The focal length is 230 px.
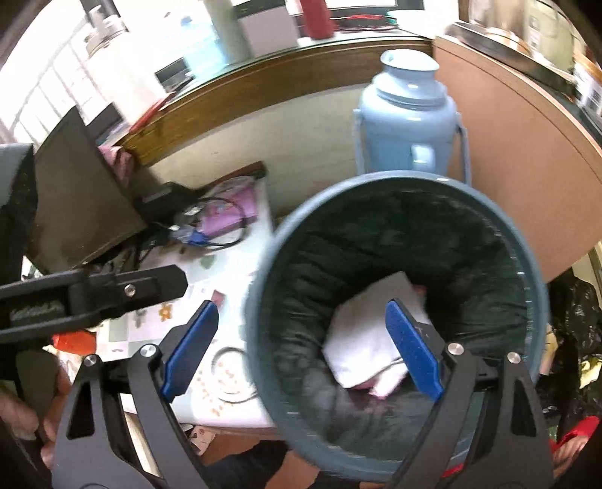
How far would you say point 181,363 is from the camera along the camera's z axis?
7.1 cm

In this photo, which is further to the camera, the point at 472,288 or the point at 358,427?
the point at 472,288

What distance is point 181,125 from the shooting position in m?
0.35

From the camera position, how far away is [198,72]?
1.066ft

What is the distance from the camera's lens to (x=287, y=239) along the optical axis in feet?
0.66

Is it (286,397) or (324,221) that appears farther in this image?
(324,221)

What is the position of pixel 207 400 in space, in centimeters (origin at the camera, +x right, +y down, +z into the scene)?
(-15.4, 26.0, 29.2)

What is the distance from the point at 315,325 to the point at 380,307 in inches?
4.46

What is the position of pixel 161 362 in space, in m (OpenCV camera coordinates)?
(-0.051, 0.044, 0.065)

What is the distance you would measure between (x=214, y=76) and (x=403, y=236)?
407mm

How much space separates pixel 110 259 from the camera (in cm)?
50.7

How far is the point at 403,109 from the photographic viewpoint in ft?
0.77

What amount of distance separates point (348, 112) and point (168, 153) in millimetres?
387

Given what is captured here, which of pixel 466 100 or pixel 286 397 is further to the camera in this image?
pixel 466 100

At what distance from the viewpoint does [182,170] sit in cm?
45.7

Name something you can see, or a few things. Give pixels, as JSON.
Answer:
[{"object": "bin", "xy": [527, 271]}]

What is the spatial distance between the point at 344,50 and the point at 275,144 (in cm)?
24.4

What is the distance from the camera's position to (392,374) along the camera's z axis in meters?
0.29
